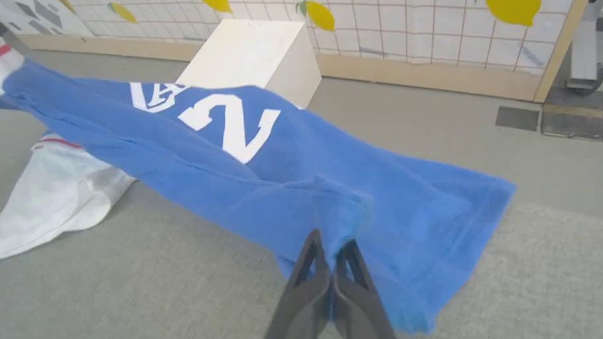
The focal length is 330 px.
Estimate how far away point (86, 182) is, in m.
0.25
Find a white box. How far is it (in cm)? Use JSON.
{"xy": [255, 53], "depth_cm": 67.0}
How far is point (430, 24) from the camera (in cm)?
57.8
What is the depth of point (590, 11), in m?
0.59
